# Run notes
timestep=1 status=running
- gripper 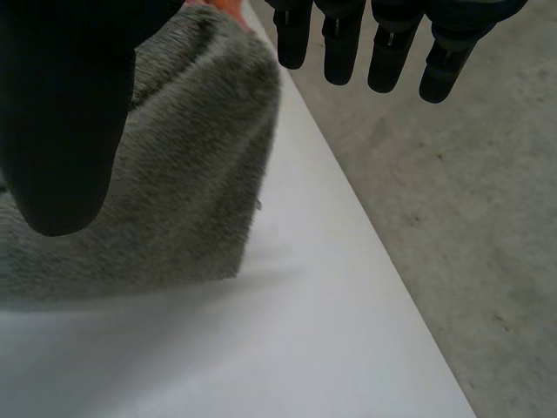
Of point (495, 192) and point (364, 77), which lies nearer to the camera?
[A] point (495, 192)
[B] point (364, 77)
A
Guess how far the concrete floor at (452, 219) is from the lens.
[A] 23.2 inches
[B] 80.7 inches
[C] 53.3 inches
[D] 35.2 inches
A
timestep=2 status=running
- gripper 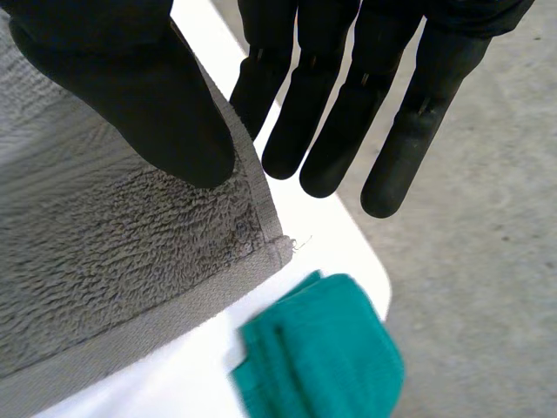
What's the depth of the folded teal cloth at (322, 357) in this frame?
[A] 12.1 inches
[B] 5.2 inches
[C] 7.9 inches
A
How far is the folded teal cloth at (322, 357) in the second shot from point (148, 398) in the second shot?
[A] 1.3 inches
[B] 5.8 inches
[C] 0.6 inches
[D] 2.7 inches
B
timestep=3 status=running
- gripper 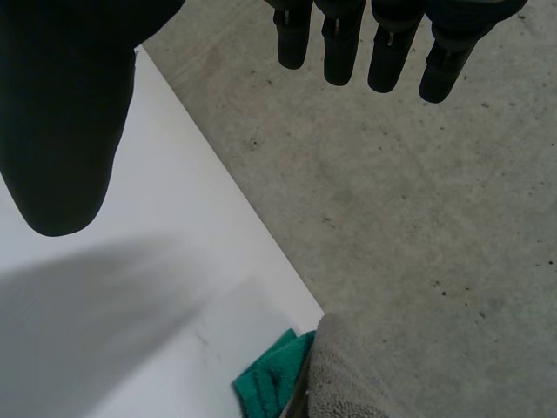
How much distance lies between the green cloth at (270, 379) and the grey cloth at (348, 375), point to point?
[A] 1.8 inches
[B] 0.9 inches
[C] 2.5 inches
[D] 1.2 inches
C
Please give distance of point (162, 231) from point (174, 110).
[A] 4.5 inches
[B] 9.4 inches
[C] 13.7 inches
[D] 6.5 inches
C
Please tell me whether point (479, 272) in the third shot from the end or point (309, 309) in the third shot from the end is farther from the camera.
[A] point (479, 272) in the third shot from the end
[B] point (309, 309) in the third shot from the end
A
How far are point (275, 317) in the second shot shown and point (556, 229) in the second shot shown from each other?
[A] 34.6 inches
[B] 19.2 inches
B
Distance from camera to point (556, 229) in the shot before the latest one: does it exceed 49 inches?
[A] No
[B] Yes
A
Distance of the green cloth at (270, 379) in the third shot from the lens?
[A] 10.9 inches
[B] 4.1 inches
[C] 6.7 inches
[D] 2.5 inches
A
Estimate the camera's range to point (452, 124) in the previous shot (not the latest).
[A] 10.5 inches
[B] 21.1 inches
B
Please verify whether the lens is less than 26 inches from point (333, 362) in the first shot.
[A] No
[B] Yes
B
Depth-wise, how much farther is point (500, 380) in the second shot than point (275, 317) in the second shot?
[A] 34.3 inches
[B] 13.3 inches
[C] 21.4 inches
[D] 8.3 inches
B
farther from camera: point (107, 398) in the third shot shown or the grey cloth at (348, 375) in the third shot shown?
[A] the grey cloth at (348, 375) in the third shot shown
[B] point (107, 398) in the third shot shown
A
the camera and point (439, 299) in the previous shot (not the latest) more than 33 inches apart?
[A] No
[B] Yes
A
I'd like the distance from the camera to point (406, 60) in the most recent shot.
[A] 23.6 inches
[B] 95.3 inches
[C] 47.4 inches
A
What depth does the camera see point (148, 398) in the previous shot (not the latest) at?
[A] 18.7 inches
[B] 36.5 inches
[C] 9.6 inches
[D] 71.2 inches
C
